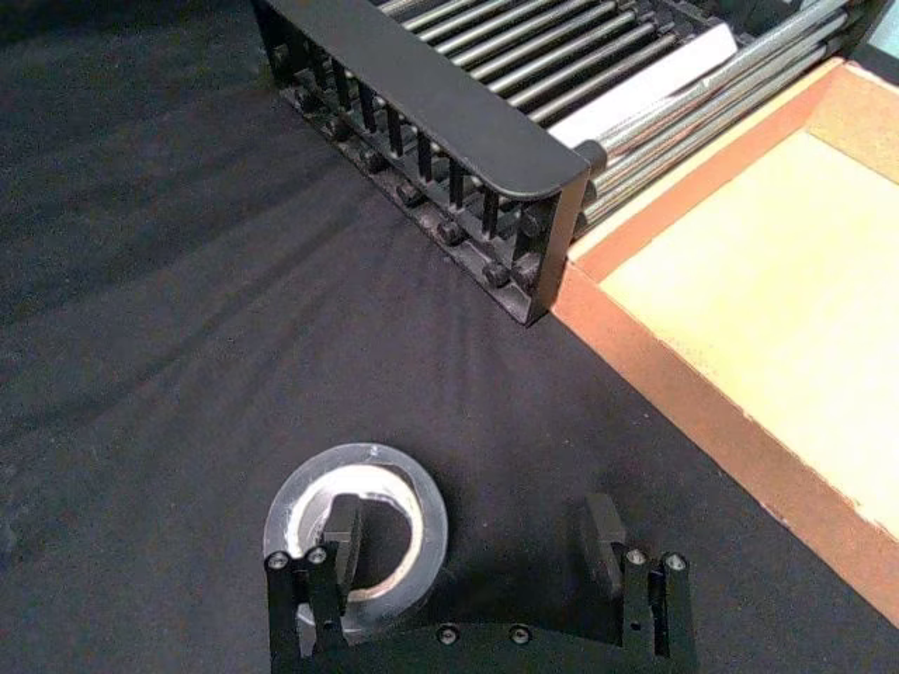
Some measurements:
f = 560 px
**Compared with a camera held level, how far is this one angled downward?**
59°

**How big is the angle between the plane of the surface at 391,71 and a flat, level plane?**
1°

